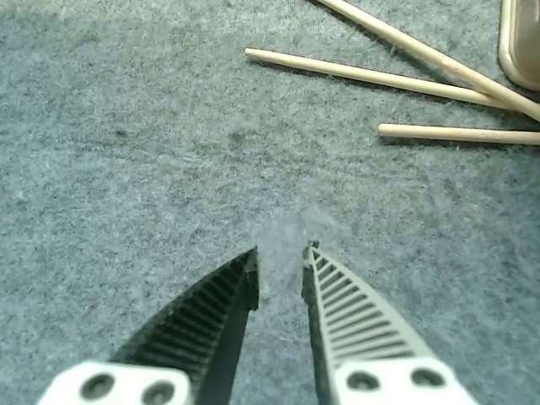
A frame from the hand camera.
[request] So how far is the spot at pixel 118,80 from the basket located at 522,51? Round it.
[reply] Estimated: 8 inches.
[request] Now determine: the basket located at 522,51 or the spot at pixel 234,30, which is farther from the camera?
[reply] The spot at pixel 234,30, it's more distant.
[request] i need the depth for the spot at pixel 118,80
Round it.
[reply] 8 inches.
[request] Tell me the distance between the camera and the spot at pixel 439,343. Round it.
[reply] Estimated at 6 inches.
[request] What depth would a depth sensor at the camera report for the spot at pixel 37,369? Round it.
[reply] Looks like 7 inches.
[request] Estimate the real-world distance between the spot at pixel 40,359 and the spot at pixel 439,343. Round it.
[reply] Roughly 7 inches in a straight line.
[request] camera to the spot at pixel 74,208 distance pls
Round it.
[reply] The spot at pixel 74,208 sits about 8 inches away.
